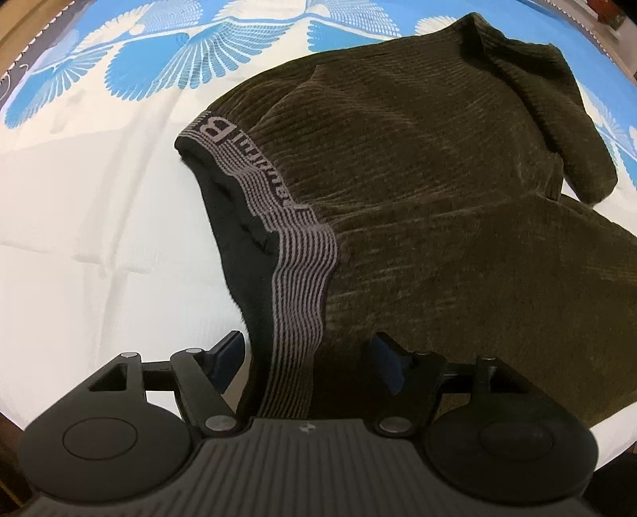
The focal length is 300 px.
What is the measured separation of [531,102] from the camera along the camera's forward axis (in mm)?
260

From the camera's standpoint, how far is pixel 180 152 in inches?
9.51

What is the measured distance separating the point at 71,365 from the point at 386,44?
503 mm

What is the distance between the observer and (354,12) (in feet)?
1.08

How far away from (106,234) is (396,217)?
0.26m

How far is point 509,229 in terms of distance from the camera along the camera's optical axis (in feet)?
0.76

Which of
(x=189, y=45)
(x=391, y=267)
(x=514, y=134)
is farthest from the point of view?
(x=189, y=45)

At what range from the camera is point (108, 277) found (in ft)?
0.72

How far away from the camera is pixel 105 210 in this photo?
0.23m

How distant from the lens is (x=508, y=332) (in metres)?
0.21

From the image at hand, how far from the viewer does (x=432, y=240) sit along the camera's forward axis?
0.712 ft

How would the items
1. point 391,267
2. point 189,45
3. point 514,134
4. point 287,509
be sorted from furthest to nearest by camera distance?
1. point 189,45
2. point 514,134
3. point 391,267
4. point 287,509

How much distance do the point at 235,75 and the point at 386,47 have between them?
0.626 ft

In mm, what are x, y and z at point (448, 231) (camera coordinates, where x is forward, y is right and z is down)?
(220, 110, -28)

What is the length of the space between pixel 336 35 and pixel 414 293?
343mm

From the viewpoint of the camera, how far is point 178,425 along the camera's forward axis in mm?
56

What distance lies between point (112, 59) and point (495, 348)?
61.3 cm

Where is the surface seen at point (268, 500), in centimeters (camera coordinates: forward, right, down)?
(3.9, -0.7, 4.0)

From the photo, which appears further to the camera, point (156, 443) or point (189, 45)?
point (189, 45)

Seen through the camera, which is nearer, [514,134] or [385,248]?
[385,248]

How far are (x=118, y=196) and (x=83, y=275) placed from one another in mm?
83

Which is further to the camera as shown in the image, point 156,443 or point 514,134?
point 514,134

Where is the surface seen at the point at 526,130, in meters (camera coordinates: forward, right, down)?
(0.260, 0.256, -0.164)
